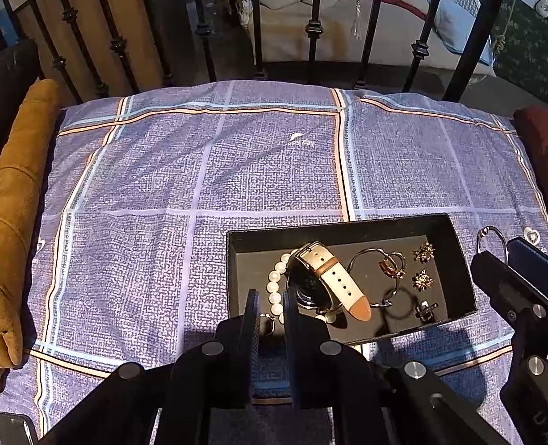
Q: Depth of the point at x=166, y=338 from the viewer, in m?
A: About 0.198 metres
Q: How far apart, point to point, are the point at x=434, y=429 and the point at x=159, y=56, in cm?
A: About 70.3 centimetres
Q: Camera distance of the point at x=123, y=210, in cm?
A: About 25.6 centimetres
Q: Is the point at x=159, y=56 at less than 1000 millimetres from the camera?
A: Yes
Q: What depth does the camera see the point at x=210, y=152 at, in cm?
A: About 28.6 centimetres
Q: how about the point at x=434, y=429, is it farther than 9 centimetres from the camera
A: No
